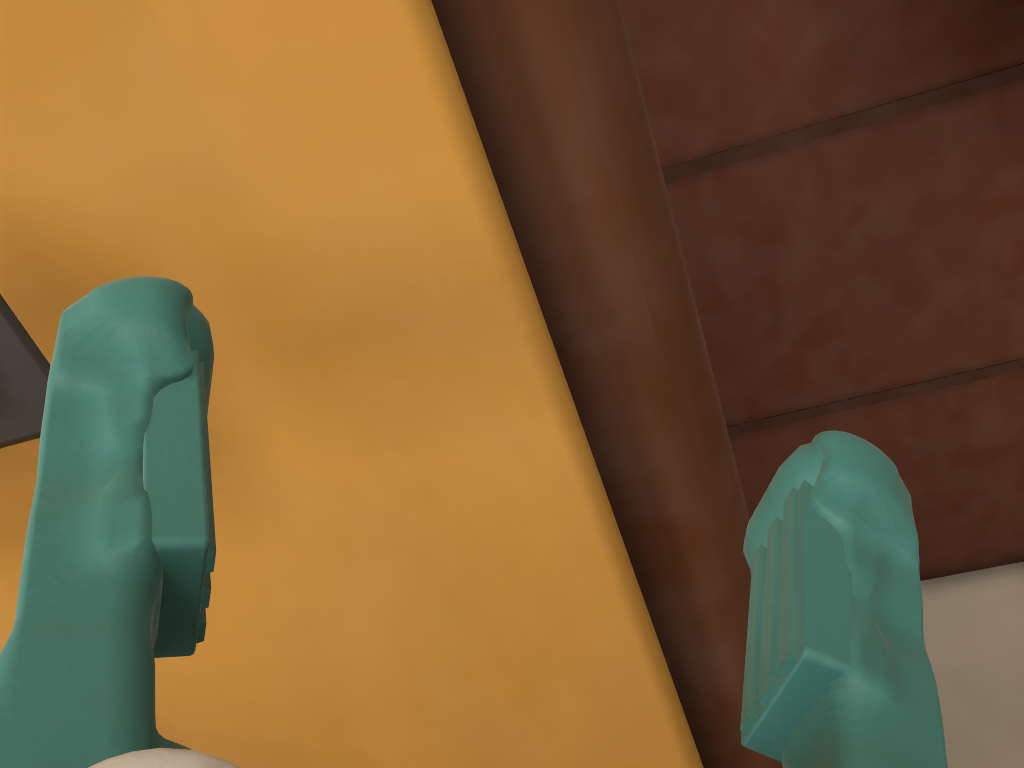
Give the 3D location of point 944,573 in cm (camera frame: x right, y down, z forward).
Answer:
(61.1, 26.8, 132.9)

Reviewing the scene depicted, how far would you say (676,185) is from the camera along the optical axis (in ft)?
3.358

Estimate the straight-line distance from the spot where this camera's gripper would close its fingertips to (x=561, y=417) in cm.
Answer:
7.8

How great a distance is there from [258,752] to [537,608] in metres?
0.100

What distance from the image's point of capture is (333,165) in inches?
6.67

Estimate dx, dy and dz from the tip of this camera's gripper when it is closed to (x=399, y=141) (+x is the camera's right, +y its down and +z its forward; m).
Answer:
(-0.018, -0.048, 0.044)

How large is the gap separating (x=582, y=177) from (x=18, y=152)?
0.343ft

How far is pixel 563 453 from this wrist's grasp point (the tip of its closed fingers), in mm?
83

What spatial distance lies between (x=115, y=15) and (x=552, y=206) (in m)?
0.085

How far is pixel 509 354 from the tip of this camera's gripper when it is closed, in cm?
6.9

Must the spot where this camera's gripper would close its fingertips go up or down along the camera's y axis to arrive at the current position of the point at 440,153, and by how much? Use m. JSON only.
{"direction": "up", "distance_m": 0.046}

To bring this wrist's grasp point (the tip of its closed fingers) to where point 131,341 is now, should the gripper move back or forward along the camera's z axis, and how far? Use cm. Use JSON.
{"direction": "back", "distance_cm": 2.4}

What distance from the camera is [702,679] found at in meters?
0.266

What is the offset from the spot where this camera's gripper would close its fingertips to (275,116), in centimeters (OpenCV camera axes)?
(-4.0, -5.2, 4.2)

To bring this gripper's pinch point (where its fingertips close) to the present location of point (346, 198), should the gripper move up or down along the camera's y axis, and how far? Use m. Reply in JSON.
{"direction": "up", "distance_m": 0.039}

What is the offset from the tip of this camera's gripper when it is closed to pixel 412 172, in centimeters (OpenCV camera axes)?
(-1.6, -4.3, 4.7)

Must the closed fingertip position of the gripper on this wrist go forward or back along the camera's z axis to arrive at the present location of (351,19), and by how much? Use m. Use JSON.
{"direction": "forward", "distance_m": 0.032}

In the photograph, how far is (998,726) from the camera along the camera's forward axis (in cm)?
113.3

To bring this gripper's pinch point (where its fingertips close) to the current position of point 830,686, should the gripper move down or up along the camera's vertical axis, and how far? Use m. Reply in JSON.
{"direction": "down", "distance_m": 0.025}

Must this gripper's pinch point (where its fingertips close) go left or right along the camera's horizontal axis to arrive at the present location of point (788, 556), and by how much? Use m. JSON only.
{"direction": "right", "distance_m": 0.033}
